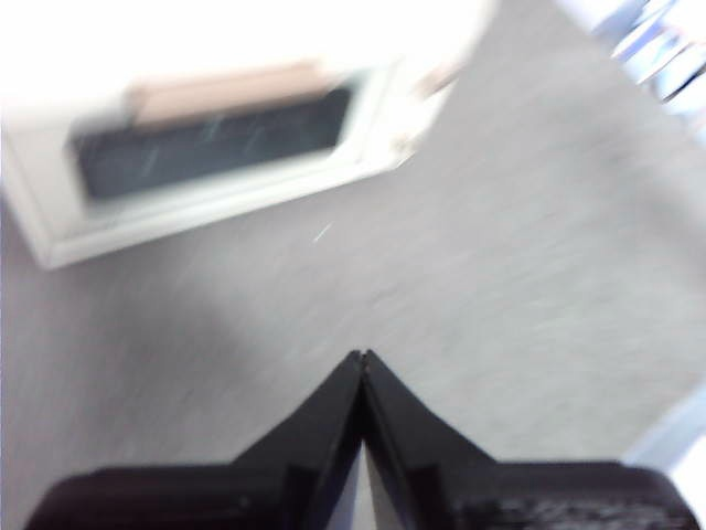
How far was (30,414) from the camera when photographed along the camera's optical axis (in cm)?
36.7

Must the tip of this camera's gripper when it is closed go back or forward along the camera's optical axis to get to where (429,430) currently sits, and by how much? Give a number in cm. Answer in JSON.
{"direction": "back", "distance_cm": 3.5}

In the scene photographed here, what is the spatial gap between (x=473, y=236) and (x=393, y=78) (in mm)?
212

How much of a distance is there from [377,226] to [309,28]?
0.236 meters

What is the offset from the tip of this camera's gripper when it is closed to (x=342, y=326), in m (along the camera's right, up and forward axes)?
(-0.018, -0.027, 0.342)

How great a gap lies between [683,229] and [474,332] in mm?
359

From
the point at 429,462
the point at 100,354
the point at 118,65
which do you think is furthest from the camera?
the point at 100,354

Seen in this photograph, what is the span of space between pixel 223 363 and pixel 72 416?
113 mm

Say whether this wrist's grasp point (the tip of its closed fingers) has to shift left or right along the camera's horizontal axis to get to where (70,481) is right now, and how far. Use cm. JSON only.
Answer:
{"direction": "left", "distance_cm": 3.4}

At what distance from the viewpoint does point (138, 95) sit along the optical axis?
0.304 meters

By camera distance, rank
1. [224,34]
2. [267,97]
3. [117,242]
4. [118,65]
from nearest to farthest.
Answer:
1. [118,65]
2. [224,34]
3. [267,97]
4. [117,242]

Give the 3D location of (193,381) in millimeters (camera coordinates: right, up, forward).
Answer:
(-136, -94, 407)

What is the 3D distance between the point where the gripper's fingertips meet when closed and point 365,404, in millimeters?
13

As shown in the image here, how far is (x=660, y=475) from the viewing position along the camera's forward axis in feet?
0.181

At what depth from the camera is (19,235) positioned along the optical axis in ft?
1.395

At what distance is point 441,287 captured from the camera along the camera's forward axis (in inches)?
20.19

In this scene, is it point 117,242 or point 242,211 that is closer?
point 117,242

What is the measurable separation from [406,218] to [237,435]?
0.278 m

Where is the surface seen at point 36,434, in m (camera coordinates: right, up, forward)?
(-0.234, -0.122, 0.362)

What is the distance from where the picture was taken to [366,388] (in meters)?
0.108

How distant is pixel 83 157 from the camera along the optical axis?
1.098ft

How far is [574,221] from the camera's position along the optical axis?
60.7 cm

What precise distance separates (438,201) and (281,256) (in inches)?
7.68

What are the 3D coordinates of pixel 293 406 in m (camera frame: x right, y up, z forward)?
(-0.056, -0.118, 0.419)

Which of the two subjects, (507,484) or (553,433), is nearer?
(507,484)

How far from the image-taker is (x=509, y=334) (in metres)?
0.507

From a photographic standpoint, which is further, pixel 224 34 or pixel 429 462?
pixel 224 34
